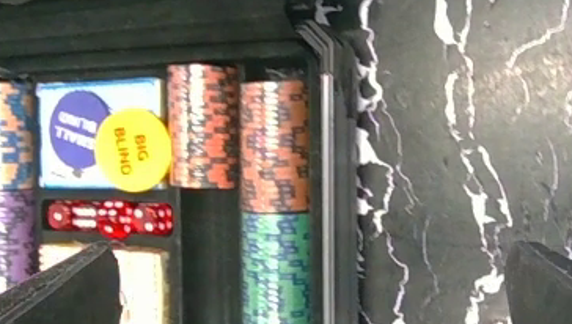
> What depth does the camera see the surface at column 267, row 118 at? Give it in cm.
The distance from the camera to the surface at column 267, row 118 is 35.5 cm.
> Along the viewing direction, how far away is the surface at column 7, row 217? Give it in cm.
The surface at column 7, row 217 sits 43.5 cm from the camera.
> In this picture, how far from the camera is the surface at column 491, row 298? Give it in cm.
The surface at column 491, row 298 sits 35.4 cm from the camera.
> In this picture, how far from the camera is the surface at column 238, row 164? Give it in cm.
Along the camera's viewing axis, the surface at column 238, row 164 is 38.0 cm out.
> For my depth test, please say which of the surface at column 16, row 99 and the surface at column 225, row 25 is the farther object.
Given the surface at column 16, row 99 and the surface at column 225, row 25, the farther one from the lens is the surface at column 16, row 99.
> Give the depth of the surface at column 62, row 299 relative to the camera. Give it in cm.
The surface at column 62, row 299 has a depth from the camera of 11.6 cm.
> I'd like to know the distance between the surface at column 16, row 99 and the surface at column 267, row 118. Give it in cm.
Straight-line distance, the surface at column 16, row 99 to the surface at column 267, row 118: 18.0 cm.
